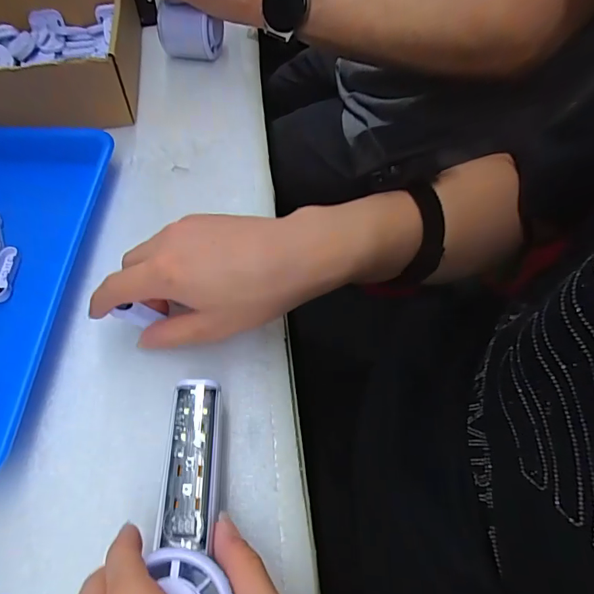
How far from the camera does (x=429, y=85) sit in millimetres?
507

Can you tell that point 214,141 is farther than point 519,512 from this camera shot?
Yes

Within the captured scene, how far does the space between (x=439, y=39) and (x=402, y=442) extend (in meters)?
0.343

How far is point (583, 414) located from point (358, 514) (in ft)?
0.599

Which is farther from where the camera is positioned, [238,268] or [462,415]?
[462,415]

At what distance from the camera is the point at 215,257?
25.6cm

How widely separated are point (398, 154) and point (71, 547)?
0.330m

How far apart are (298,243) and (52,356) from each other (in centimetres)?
20.9

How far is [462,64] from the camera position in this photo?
0.409 metres

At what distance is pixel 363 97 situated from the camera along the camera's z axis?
2.000 ft

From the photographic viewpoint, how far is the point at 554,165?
12.40 inches

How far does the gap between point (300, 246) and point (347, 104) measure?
451 millimetres

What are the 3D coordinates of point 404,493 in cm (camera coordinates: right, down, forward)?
(8.9, 16.7, 36.0)

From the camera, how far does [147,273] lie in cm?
25.8

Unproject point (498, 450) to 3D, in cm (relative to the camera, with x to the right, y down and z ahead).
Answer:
(15.1, 11.8, 33.6)

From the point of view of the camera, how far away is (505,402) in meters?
0.334

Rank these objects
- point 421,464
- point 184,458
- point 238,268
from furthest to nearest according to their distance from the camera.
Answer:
point 421,464
point 238,268
point 184,458

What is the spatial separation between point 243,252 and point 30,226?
241 millimetres

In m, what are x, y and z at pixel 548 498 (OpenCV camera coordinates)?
(0.162, 0.133, 0.290)

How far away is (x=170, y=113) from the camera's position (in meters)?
0.448

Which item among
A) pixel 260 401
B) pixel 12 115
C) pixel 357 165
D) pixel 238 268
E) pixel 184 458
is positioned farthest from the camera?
pixel 12 115

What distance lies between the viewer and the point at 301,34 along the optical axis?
17.82 inches
